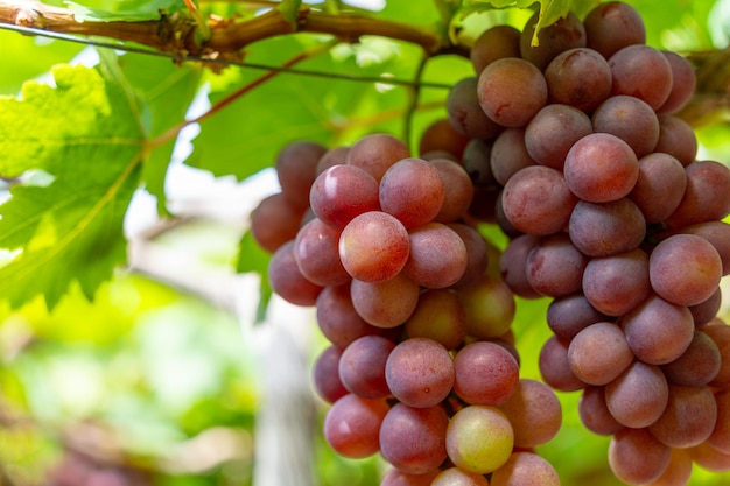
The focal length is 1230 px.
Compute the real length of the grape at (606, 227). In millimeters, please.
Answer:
23 mm
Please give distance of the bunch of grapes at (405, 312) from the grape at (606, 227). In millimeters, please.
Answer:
65 mm
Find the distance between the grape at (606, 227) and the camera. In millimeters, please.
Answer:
364 mm
